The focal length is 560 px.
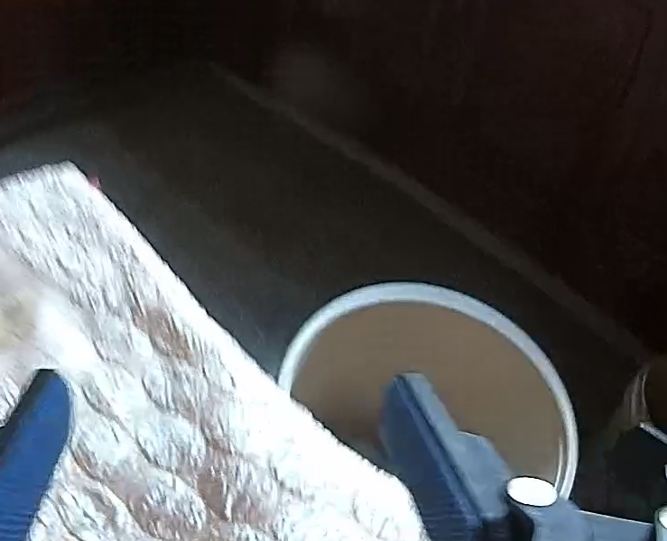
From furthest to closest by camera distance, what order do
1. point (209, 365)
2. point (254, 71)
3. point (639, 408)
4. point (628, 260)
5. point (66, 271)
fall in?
point (254, 71), point (628, 260), point (639, 408), point (66, 271), point (209, 365)

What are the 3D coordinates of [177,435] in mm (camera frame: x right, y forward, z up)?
(-78, 270, -86)

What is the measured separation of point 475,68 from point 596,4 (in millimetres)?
315

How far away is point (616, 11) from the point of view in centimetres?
84.4

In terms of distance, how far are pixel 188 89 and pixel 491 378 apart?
1416 millimetres

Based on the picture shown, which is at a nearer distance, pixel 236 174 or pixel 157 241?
pixel 157 241

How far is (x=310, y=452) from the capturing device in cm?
26.4

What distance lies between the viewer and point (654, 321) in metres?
1.069

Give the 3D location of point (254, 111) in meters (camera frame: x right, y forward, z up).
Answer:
(-0.224, 1.592, 0.470)

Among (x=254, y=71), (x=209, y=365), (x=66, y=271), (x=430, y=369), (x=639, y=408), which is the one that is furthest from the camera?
(x=254, y=71)

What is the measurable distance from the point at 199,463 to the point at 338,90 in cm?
126.6

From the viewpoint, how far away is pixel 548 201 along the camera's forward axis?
114.2 centimetres

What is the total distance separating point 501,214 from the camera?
4.085 ft

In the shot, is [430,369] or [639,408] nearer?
[430,369]

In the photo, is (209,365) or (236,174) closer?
(209,365)

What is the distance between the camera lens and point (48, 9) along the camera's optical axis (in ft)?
3.694

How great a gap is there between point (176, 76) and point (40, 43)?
0.493 meters

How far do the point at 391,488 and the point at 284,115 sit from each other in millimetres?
1447

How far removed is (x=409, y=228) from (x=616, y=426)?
0.672 m

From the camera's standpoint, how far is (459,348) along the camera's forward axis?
21.13 inches

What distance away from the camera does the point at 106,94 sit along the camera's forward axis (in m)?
1.424

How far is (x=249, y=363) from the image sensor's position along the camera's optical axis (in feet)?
1.017

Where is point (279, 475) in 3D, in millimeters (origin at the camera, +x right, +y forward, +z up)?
(-23, 251, -97)
